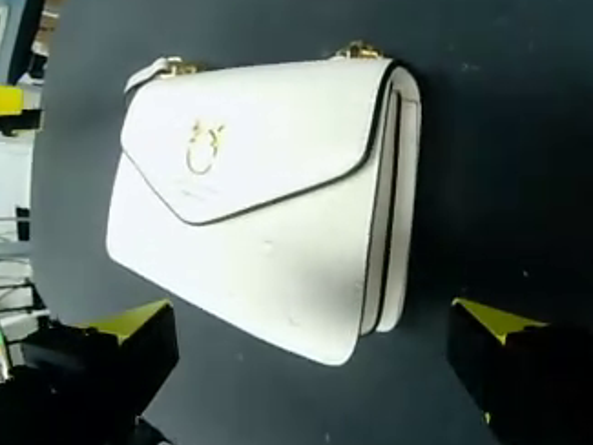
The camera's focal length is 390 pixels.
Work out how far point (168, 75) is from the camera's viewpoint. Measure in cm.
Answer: Somewhere near 25.4 cm.
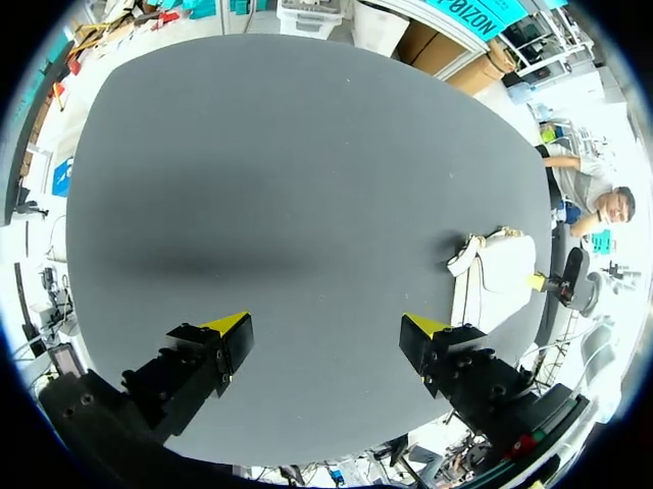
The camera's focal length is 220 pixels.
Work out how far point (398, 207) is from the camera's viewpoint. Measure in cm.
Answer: Somewhere near 24.7 cm.
